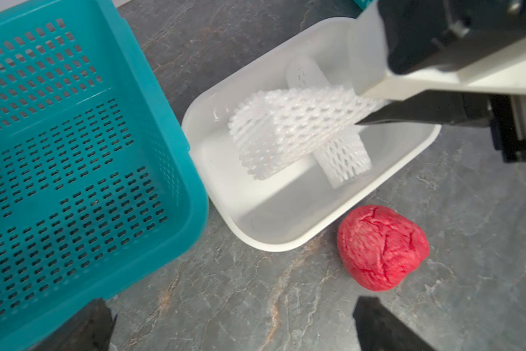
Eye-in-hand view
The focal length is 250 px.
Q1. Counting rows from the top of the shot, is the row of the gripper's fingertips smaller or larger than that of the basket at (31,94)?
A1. The row number is larger for the gripper's fingertips.

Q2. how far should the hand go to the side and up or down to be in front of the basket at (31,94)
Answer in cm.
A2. 22.4 cm left and 3.0 cm up, roughly.

